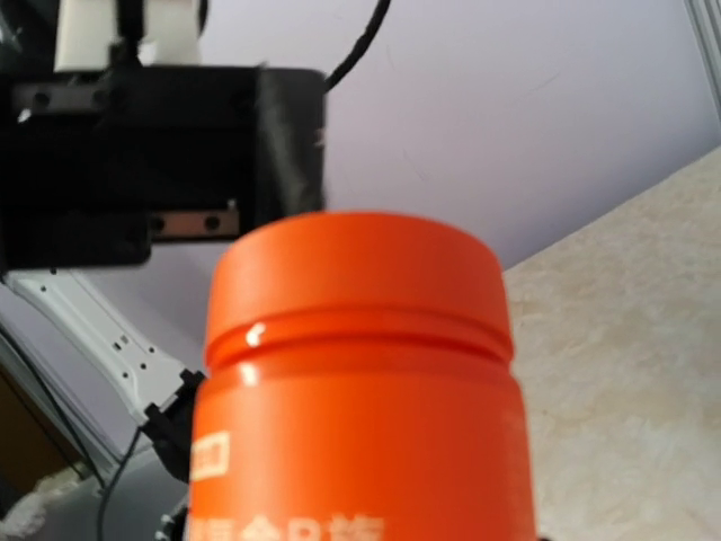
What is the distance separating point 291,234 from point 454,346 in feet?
0.087

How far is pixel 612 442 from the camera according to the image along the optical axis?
0.414 metres

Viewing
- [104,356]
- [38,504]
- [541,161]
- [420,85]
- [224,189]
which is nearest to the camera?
[224,189]

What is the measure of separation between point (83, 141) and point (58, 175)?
0.014m

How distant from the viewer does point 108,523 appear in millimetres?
657

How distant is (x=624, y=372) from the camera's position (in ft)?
1.529

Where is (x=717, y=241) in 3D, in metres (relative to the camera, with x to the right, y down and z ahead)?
(0.377, -0.031, 0.538)

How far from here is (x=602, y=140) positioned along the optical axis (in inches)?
28.33

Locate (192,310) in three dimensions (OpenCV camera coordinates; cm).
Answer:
(-21.2, 5.1, 73.2)

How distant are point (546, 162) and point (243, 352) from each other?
715 mm

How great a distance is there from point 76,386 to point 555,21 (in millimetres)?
797

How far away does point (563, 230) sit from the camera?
756 millimetres

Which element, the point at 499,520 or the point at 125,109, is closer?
the point at 499,520

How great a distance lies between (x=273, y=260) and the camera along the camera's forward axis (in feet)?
0.253

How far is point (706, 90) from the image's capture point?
0.714 meters

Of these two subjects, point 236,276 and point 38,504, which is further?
point 38,504

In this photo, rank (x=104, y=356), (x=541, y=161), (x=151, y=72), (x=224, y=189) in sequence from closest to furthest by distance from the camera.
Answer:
(x=151, y=72) < (x=224, y=189) < (x=104, y=356) < (x=541, y=161)

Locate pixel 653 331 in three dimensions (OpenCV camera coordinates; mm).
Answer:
(273, 55, 487)

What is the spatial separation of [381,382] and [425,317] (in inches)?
0.44

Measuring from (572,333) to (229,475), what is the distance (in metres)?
0.533

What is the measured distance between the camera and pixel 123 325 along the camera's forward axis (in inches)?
19.64

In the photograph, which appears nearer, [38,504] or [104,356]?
[104,356]

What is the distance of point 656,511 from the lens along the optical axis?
1.132 ft
